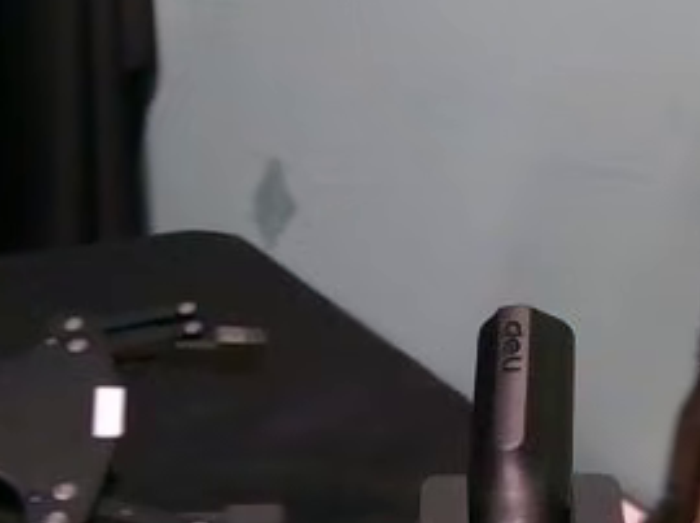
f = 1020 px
pixel (149, 296) z-depth:
73.7 cm.
viewer distance to pixel (260, 379):
63.1 cm.
est. distance pixel (9, 78) to pixel (525, 138):
58.4 cm.
est. distance pixel (40, 477) to pixel (405, 415):
29.1 cm.
which farther pixel (40, 477) vs pixel (525, 138):
Pixel (525, 138).
pixel (405, 415)/pixel (9, 78) closer to camera:
Pixel (405, 415).
distance camera to pixel (473, 293):
63.2 cm.
